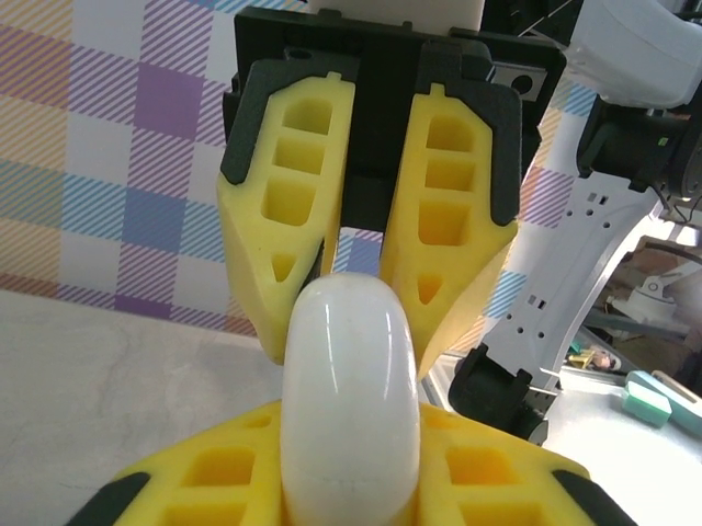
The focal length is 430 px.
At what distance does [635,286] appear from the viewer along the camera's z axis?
1.174 m

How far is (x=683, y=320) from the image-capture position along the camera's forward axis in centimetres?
119.9

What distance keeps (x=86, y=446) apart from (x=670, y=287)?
1.373 metres

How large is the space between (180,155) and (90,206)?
0.521ft

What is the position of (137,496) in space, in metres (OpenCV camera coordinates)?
(-0.027, 0.030, 0.055)

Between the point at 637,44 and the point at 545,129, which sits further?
the point at 545,129

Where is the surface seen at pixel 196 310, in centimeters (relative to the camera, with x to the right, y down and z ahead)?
(-24.2, 7.6, 70.4)

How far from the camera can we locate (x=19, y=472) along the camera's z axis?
34.3 centimetres

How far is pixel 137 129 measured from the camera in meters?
0.613

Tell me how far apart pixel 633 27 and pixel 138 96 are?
58.2 cm

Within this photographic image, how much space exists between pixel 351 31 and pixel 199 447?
102mm

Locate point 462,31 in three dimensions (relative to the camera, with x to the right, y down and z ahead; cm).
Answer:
(3.4, -6.7, 12.3)

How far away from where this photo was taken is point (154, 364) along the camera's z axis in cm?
51.7

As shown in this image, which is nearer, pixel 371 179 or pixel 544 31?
pixel 371 179

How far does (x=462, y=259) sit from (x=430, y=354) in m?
0.020

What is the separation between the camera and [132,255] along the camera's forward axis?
2.193 feet

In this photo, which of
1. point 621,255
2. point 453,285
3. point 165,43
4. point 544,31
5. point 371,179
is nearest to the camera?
point 453,285

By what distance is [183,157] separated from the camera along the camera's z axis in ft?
2.066

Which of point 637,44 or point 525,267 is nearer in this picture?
point 637,44

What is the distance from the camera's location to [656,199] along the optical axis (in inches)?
13.64

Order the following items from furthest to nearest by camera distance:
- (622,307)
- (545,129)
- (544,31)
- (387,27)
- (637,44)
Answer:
1. (622,307)
2. (545,129)
3. (637,44)
4. (544,31)
5. (387,27)

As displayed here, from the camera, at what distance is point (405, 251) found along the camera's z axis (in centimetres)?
8.5

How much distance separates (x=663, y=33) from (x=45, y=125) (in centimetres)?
70.9
